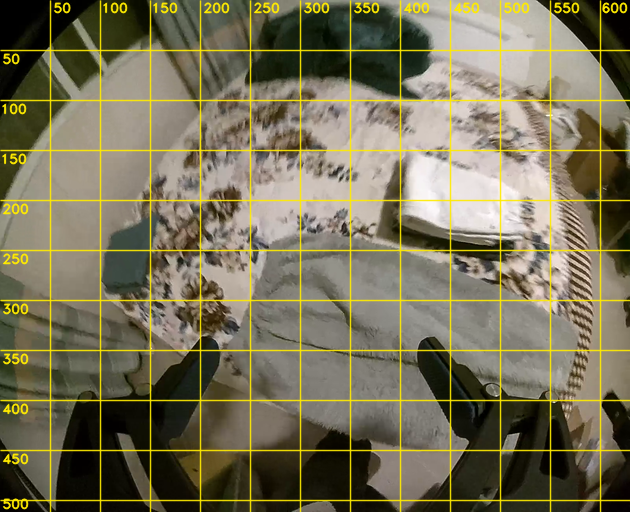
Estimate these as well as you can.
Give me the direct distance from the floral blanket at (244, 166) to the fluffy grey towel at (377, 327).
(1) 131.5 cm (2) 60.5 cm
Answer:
2
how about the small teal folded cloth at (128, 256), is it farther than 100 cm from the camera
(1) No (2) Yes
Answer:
1
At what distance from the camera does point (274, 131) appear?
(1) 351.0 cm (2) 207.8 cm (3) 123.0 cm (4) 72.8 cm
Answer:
4
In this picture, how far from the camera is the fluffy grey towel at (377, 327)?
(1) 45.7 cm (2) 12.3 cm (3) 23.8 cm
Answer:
1
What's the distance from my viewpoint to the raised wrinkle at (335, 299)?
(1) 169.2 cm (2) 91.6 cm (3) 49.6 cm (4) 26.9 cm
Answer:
3
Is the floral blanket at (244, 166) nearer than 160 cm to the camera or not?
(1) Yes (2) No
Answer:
1
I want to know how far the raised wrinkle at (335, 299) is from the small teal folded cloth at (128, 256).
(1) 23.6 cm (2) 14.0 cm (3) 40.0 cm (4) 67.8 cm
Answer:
4
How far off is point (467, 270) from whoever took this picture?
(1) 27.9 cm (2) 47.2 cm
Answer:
2
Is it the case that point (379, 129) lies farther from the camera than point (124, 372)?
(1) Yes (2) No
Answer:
2
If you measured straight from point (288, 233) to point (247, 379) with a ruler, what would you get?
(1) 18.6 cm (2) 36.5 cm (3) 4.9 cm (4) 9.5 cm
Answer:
2
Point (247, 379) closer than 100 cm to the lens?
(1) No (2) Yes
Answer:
2
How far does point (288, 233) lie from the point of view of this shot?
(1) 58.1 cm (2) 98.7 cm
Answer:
1
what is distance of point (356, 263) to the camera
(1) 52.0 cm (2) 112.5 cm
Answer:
1
